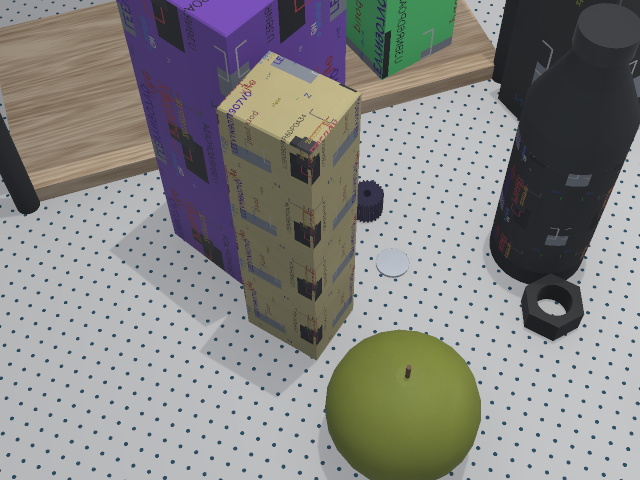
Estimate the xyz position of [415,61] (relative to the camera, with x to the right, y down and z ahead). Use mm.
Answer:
(68, -127, 650)

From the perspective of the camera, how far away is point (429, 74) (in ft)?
2.120

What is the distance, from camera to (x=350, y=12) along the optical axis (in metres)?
0.633

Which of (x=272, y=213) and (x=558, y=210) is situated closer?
(x=272, y=213)

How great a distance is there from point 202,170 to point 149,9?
0.104 m

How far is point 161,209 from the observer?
0.600 metres

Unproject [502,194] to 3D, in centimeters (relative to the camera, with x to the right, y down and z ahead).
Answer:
(10.7, -2.7, 53.8)

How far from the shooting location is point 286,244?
0.450m

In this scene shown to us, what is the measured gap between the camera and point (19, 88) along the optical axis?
2.109 ft

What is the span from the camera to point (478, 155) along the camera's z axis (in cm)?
62.3

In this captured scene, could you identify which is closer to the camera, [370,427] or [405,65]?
[370,427]

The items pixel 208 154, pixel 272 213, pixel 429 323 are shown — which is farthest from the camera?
pixel 429 323

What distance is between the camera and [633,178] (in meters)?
0.610

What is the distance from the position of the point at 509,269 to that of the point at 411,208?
0.077 meters

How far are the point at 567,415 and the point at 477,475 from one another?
2.53 inches

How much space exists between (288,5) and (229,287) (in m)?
0.212

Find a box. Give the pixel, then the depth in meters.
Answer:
[293, 198], 0.413 meters

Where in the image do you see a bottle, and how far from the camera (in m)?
[569,149], 0.459 m

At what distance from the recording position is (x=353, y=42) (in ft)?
2.138
